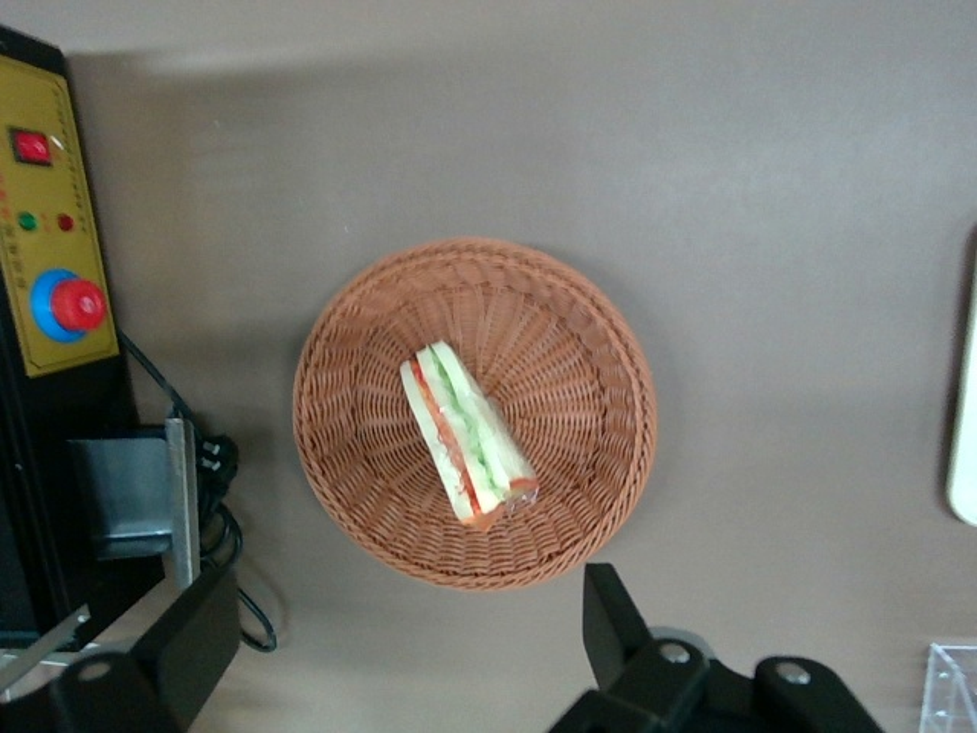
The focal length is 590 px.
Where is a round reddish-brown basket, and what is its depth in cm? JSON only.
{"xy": [580, 350], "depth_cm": 49.1}
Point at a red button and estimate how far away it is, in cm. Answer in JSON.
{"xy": [80, 306], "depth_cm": 47.8}
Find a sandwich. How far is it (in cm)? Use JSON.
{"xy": [466, 437], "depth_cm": 43.4}
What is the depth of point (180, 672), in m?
0.114
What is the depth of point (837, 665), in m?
0.538
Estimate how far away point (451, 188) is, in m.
0.478
